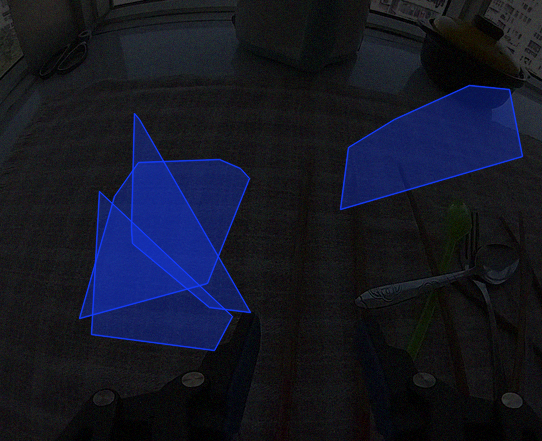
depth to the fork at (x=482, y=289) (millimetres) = 186
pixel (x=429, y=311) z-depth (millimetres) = 176
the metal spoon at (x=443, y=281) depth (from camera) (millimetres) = 176
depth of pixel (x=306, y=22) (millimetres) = 247
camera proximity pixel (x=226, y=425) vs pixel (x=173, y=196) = pixel (x=226, y=425)
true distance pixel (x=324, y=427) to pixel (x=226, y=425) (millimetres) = 107
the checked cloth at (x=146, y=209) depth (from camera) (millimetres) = 214
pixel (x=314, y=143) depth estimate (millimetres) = 259
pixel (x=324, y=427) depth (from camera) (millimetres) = 141
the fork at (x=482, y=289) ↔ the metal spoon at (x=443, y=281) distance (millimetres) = 47
